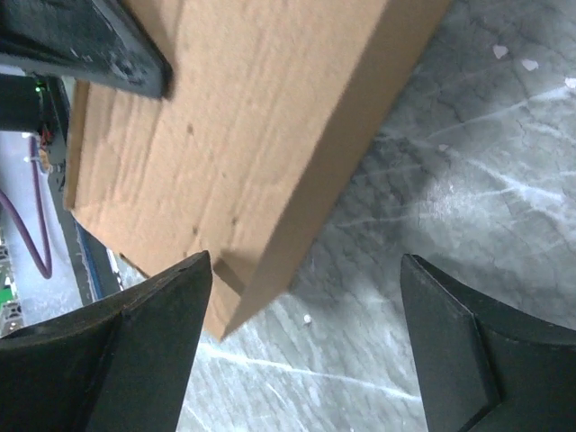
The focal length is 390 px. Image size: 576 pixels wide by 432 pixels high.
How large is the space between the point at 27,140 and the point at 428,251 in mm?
599

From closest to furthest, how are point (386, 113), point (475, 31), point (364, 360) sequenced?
point (475, 31) < point (386, 113) < point (364, 360)

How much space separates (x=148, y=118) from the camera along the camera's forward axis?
0.487ft

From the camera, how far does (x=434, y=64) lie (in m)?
0.137

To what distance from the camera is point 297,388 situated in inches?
8.33

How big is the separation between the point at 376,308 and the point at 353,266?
2.1cm

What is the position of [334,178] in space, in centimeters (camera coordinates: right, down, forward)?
(1.8, -1.4, 15.0)

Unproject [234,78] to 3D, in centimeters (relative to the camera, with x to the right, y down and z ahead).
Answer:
(-1.7, -4.4, 12.6)

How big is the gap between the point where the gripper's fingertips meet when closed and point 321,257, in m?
0.040

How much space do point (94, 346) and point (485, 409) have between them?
7.5 cm

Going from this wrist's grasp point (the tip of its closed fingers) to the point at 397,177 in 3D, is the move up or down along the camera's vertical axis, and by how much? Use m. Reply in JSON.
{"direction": "up", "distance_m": 0.033}

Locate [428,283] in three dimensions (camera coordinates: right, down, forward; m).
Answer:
(0.040, 0.019, 0.108)

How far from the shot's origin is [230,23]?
0.120m

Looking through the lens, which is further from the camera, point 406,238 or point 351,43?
point 406,238

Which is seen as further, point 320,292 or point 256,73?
point 320,292

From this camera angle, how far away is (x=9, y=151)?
0.655 meters

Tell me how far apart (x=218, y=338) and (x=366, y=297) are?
2.59 inches

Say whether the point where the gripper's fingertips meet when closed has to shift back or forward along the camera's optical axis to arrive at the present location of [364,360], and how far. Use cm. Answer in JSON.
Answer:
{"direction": "forward", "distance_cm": 2.6}

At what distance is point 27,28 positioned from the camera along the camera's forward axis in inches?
5.27

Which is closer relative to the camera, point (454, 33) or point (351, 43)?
point (351, 43)

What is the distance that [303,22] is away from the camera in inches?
4.31

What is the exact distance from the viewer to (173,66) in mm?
135

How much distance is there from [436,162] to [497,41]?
0.143ft

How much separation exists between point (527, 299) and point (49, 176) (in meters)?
0.552

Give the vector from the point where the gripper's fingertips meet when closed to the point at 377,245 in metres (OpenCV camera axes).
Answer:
(0.031, -0.006, 0.014)

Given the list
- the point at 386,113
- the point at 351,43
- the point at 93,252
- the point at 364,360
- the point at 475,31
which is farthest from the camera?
the point at 93,252

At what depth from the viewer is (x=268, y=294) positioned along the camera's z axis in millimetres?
179
